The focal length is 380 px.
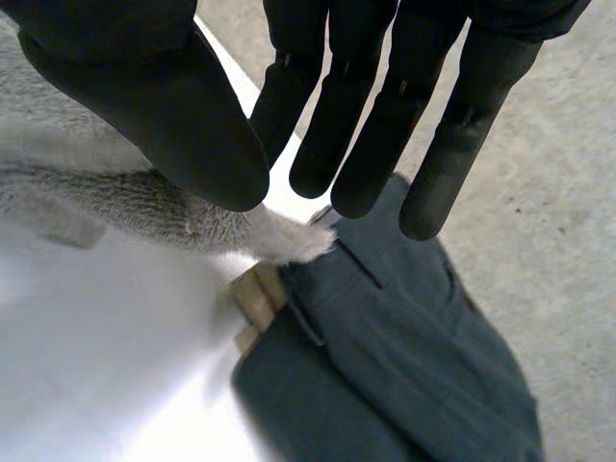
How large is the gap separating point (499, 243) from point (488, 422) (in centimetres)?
47.8

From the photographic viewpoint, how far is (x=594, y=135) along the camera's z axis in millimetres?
545

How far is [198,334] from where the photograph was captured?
260mm

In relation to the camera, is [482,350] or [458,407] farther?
[482,350]

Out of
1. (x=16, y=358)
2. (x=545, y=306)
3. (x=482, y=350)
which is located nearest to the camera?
(x=16, y=358)

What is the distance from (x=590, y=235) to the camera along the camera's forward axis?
0.593 m

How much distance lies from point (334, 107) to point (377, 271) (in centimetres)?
14.6

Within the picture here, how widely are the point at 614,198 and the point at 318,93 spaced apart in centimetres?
48.5

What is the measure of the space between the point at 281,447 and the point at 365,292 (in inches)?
4.10

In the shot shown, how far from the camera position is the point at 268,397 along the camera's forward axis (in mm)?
231

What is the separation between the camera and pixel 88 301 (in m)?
0.216

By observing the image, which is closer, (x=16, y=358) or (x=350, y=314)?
(x=16, y=358)

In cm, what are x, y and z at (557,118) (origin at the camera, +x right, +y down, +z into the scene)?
(37.1, -16.0, 55.0)

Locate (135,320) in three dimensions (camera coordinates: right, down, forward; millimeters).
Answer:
(-104, 56, 231)

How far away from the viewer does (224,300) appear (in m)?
0.297

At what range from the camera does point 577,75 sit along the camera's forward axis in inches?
20.65

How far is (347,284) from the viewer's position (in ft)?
0.769

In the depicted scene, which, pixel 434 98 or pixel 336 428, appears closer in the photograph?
pixel 336 428

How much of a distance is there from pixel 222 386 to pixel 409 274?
151 mm

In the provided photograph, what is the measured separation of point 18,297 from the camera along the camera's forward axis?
190 millimetres

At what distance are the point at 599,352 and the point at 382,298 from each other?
64.9cm

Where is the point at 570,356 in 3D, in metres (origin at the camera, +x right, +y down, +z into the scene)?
(0.476, 0.231, 0.673)

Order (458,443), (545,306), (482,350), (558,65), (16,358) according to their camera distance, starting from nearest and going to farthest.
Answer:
(16,358)
(458,443)
(482,350)
(558,65)
(545,306)
